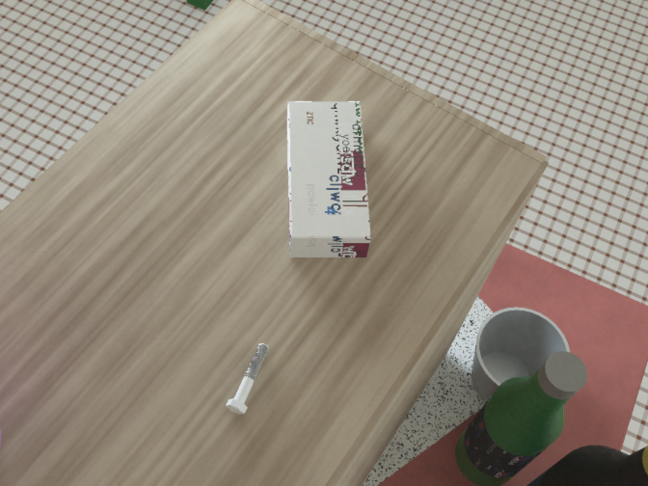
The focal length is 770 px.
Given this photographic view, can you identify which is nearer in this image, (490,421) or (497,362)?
(490,421)

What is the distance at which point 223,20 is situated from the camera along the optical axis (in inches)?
21.50

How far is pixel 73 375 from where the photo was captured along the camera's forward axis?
1.344 feet

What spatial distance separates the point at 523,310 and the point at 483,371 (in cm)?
7.5

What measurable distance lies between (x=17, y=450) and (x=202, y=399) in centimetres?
9.6

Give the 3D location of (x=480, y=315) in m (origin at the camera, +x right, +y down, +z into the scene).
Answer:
(0.166, 0.077, 0.815)

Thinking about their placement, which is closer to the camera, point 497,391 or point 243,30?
point 243,30

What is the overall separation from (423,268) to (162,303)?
153 mm

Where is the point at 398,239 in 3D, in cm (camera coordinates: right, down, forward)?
(4.5, -0.2, 46.4)

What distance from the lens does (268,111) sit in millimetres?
508

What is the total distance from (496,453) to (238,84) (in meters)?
0.370

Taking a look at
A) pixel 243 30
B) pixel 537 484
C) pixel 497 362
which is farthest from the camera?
pixel 497 362

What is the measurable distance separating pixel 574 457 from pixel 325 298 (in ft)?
0.781

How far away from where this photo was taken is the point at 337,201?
44.7 cm

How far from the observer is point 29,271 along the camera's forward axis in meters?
0.439

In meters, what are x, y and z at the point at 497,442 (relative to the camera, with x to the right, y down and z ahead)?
(0.141, 0.162, 0.627)

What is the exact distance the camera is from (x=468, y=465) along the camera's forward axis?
0.708 metres

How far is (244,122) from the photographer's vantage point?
50.2cm

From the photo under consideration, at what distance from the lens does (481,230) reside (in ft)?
1.545

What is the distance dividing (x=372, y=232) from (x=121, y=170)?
16.1 cm

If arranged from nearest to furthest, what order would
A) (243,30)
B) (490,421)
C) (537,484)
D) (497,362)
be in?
(243,30)
(537,484)
(490,421)
(497,362)

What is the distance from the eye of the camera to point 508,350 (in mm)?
787

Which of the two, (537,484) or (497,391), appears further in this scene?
(497,391)
